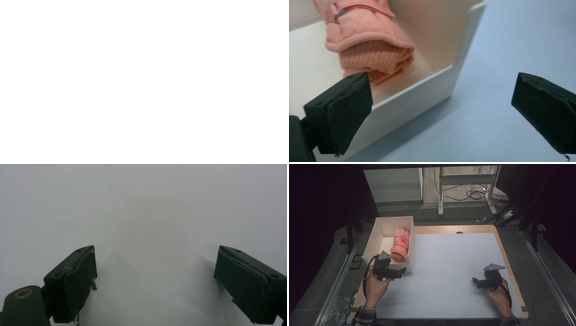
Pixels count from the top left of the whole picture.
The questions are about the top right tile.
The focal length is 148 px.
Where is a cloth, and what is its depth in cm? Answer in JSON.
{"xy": [367, 43], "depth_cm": 14.7}
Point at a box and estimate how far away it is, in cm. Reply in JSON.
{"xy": [438, 84], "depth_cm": 15.5}
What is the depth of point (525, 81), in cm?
8.0
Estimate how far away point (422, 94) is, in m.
0.152
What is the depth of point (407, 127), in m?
0.196
